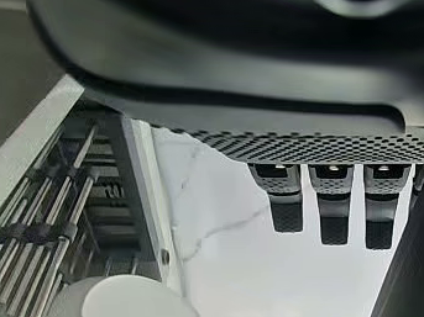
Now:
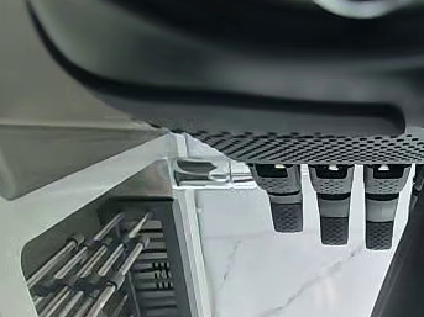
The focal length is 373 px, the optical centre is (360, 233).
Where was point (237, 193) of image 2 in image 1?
hidden
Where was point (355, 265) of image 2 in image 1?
hidden
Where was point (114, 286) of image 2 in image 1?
[68, 240]
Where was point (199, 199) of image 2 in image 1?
hidden
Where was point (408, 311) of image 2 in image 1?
on the gripper
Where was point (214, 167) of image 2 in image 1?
hidden
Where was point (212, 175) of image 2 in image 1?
hidden
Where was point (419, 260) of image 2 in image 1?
on the gripper
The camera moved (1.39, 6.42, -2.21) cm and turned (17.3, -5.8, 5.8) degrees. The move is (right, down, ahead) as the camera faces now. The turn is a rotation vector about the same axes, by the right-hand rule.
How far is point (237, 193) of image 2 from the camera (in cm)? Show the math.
Same point in image 1: hidden, so can't triangulate
Estimated depth ≈ 61.5 cm
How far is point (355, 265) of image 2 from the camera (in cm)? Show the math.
Same point in image 1: hidden, so can't triangulate
Estimated depth ≈ 72.1 cm
